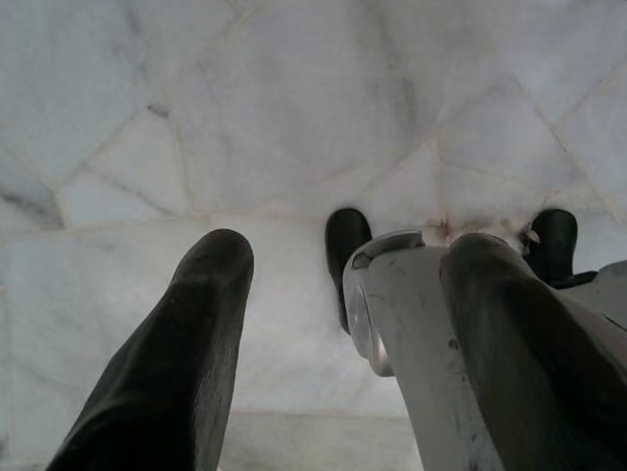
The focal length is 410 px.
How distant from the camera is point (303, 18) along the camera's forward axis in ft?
1.943

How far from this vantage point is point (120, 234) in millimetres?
630

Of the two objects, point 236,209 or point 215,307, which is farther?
point 236,209

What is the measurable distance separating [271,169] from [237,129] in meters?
0.078

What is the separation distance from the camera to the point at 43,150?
2.017 ft

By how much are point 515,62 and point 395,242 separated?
43.6 centimetres

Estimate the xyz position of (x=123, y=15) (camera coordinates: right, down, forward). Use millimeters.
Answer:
(-272, -315, 592)

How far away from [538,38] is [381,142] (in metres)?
0.276

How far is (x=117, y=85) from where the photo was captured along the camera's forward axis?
0.604m

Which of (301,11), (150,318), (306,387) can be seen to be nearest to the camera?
(150,318)

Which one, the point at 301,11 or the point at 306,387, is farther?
the point at 306,387

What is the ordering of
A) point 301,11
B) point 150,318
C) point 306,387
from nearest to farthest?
point 150,318
point 301,11
point 306,387

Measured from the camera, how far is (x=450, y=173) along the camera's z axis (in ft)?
2.035

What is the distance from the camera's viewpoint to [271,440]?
2.169ft

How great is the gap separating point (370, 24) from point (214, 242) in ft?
1.950

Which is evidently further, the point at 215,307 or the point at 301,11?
the point at 301,11

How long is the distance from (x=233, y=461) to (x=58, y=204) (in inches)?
19.13

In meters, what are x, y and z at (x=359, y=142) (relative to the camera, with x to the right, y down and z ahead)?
(0.069, -0.139, 0.615)

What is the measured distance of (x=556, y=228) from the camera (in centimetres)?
61.3

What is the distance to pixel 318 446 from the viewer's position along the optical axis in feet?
2.175

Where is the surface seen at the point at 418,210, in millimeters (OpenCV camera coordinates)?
(160, -38, 627)

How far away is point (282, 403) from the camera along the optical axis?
0.655 metres

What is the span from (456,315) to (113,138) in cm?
63.6
